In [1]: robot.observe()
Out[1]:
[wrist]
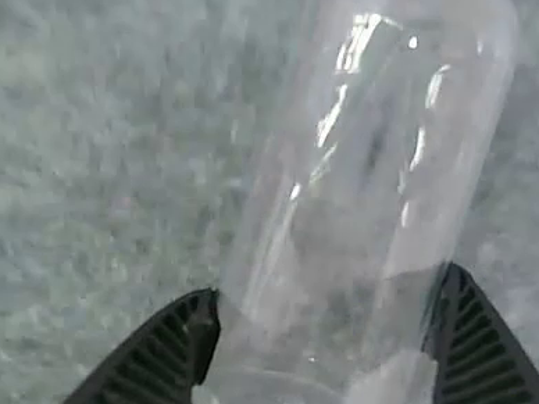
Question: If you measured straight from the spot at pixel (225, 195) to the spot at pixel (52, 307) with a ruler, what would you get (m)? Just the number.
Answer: 0.062

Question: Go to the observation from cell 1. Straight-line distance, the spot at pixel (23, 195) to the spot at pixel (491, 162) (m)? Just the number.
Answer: 0.155

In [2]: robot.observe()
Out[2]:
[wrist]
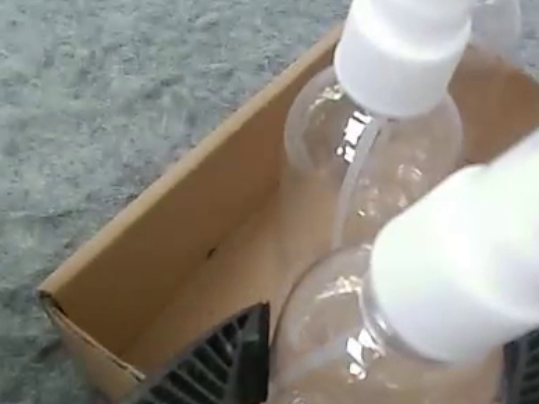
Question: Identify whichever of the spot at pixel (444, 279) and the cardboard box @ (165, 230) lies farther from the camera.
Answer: cardboard box @ (165, 230)

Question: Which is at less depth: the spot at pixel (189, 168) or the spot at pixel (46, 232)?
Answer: spot at pixel (189, 168)

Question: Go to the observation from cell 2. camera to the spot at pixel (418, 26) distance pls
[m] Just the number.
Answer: 0.108

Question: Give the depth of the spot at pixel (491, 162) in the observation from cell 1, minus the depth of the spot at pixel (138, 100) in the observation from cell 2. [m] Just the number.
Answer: -0.059

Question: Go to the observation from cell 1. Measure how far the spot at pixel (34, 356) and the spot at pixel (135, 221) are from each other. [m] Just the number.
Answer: 0.050

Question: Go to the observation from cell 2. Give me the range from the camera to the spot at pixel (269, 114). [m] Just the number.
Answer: 0.208

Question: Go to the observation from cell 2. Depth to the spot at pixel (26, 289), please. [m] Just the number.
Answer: 0.221

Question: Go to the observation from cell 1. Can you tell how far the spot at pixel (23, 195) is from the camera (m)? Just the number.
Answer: 0.202

